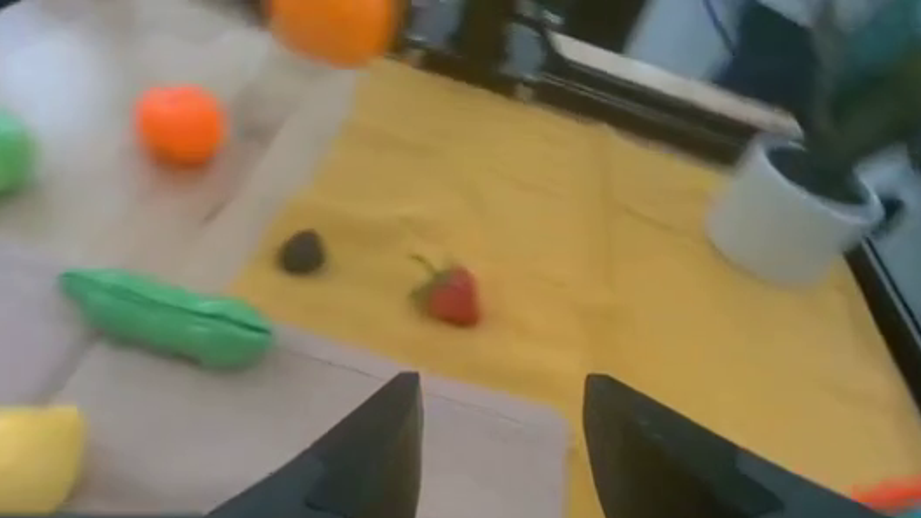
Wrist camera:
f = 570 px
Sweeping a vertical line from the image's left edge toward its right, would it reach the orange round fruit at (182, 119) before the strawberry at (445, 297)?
yes

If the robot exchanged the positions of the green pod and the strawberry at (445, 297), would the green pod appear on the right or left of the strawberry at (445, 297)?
right

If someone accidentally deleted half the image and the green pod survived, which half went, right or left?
right

